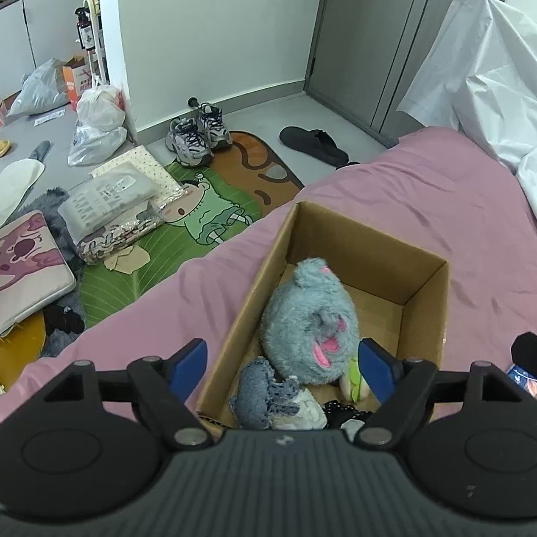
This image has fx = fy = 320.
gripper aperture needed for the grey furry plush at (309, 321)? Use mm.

~84 mm.

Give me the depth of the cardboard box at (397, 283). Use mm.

~311 mm.

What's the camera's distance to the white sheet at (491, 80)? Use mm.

~505 mm.

